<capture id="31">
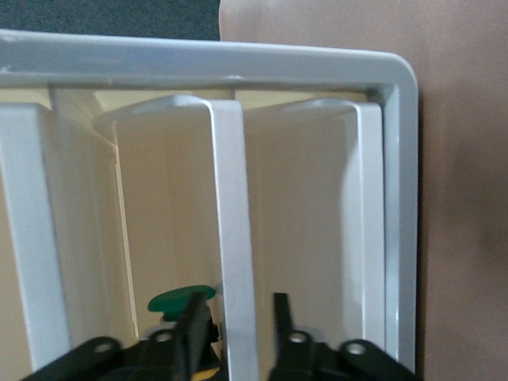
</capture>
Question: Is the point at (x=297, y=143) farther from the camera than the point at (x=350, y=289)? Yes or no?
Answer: yes

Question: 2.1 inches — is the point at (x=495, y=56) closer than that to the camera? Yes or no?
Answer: no

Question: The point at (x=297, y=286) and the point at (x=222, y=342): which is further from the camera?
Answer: the point at (x=297, y=286)

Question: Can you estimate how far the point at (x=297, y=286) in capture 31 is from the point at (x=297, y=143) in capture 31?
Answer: 3.6 inches

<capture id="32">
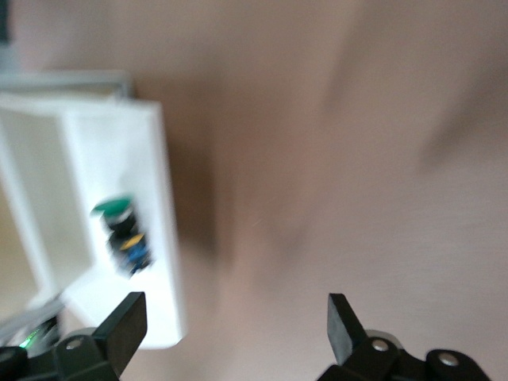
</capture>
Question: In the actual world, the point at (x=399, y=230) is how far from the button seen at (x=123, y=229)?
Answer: 11.0 inches

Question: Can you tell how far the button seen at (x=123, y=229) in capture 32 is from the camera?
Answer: 13.5 inches

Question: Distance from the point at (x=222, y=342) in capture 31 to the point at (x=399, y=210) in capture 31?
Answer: 4.0 inches

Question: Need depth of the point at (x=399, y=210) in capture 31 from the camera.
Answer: 5.9 inches

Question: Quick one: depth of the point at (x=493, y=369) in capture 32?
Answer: 8.5 inches

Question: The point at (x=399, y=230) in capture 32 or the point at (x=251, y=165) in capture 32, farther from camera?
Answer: the point at (x=251, y=165) in capture 32

